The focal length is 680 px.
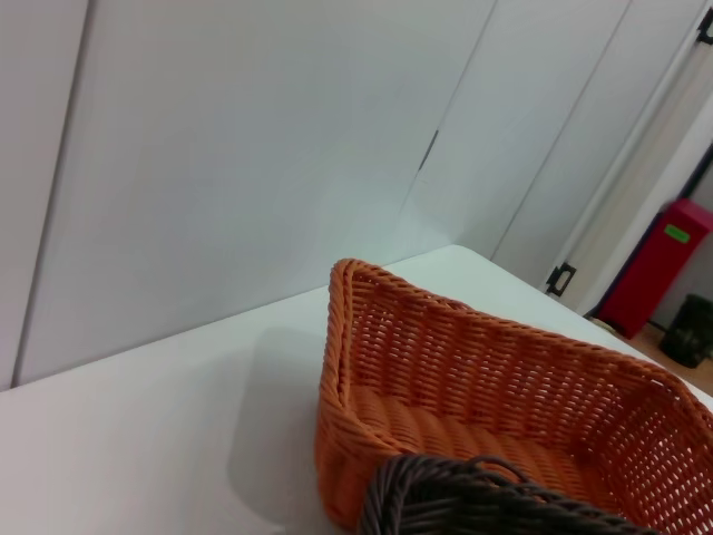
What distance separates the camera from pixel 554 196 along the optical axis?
44.09 inches

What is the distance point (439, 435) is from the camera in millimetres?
512

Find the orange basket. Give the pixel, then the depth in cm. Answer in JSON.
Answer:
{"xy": [479, 380], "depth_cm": 53.4}

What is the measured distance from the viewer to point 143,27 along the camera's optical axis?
0.335 meters

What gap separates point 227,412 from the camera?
456mm

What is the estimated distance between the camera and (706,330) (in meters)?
2.598

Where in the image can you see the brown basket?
[479,495]

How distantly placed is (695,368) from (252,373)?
2.632m

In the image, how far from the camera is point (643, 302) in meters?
2.621

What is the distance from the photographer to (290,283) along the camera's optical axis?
1.974 ft

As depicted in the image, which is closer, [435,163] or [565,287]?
[435,163]

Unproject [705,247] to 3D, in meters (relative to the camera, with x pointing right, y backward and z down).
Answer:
(1.331, -2.559, -0.084)

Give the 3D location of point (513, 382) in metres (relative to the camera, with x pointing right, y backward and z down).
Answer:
(0.129, -0.537, 0.089)

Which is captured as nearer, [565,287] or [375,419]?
[375,419]

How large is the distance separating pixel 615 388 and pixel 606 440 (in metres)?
0.045

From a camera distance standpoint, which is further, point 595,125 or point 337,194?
point 595,125

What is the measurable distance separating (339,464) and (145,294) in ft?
0.596

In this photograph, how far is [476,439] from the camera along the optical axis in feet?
1.725

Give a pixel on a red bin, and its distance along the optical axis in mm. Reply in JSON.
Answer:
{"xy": [657, 273], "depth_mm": 2557}

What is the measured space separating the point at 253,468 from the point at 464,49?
1.305 ft
